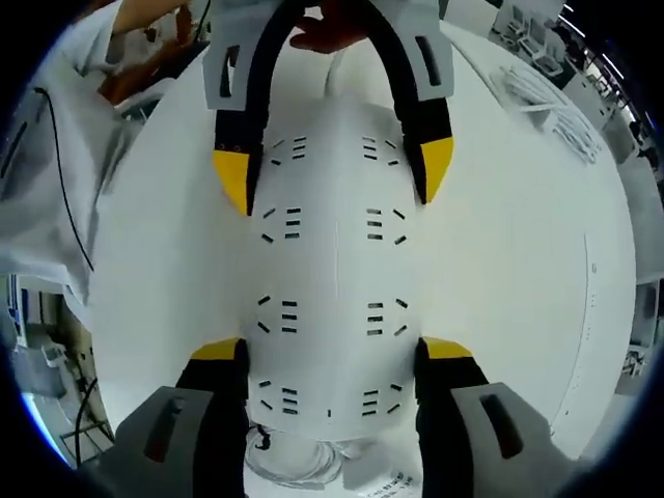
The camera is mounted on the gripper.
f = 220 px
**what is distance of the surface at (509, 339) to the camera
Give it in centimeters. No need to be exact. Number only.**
11

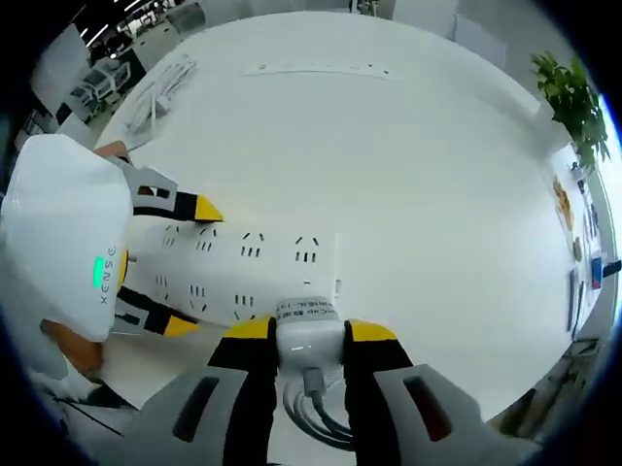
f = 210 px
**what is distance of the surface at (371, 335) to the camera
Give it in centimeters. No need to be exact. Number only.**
8

